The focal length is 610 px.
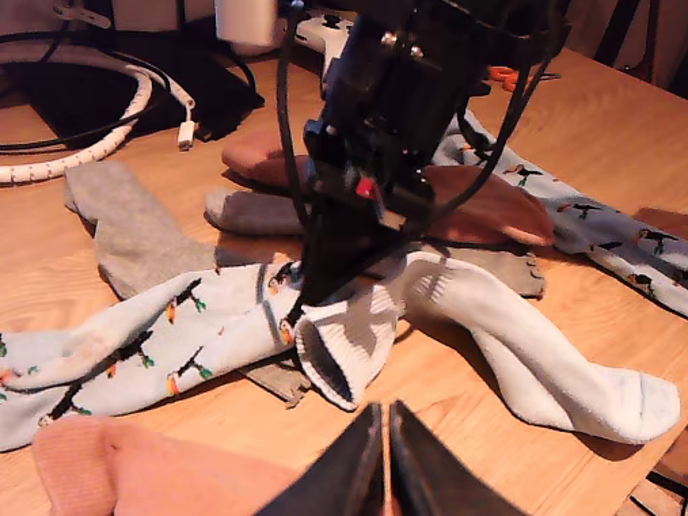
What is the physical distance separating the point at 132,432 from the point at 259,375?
84 millimetres

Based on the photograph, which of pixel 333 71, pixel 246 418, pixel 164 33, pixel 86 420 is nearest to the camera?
pixel 86 420

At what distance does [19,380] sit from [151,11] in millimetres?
471

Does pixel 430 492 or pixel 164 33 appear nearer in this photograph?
pixel 430 492

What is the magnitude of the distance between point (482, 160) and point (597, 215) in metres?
0.102

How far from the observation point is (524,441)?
32.3cm

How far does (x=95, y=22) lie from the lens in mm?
584

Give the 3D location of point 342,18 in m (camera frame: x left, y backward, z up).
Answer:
(0.001, -0.658, 0.250)

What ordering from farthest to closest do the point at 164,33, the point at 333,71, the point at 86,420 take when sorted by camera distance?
the point at 164,33 → the point at 333,71 → the point at 86,420

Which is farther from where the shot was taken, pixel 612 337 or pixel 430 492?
pixel 612 337

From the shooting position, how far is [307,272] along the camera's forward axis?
31.3cm

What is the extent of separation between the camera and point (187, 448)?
28.7 centimetres

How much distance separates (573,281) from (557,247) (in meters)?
0.038

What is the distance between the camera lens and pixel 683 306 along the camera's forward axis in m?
0.415

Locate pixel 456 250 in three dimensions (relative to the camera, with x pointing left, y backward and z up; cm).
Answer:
(-8.1, -43.9, 0.5)

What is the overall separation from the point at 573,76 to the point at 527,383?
1.713ft

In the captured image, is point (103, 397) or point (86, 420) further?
point (103, 397)

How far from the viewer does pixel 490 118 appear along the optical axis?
62.4 centimetres

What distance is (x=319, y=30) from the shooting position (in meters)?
0.625

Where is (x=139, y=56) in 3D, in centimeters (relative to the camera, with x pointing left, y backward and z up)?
(19.2, -59.7, 18.9)

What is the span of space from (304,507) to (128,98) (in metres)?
0.517

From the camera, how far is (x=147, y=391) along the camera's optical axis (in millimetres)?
316

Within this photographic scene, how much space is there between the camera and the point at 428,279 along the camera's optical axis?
33.9 centimetres
